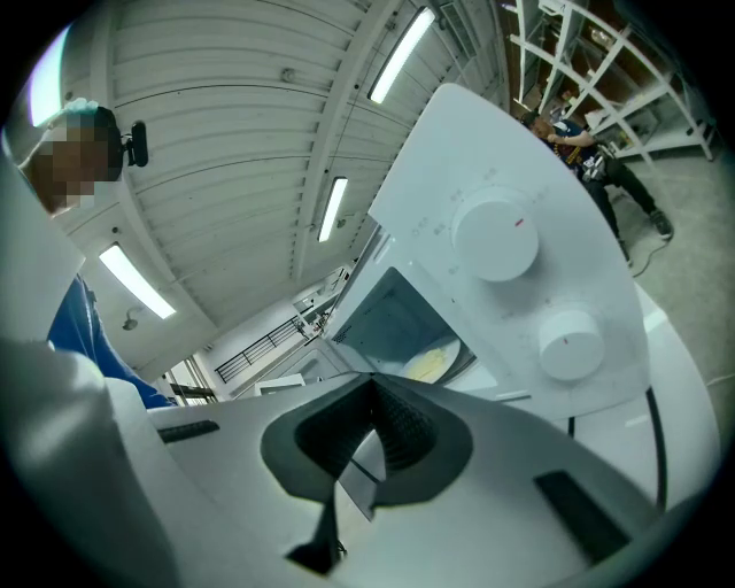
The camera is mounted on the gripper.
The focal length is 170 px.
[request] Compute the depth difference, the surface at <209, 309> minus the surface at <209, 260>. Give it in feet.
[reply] 1.8 ft
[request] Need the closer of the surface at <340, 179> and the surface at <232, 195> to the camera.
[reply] the surface at <232, 195>
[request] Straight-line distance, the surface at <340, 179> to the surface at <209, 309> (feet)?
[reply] 9.2 ft
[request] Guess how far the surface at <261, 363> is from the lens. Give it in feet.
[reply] 19.9 ft
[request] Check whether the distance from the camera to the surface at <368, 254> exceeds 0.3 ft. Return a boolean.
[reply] true
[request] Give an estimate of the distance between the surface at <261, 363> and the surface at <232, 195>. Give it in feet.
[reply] 22.1 ft
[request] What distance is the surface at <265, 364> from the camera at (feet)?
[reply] 19.9 ft
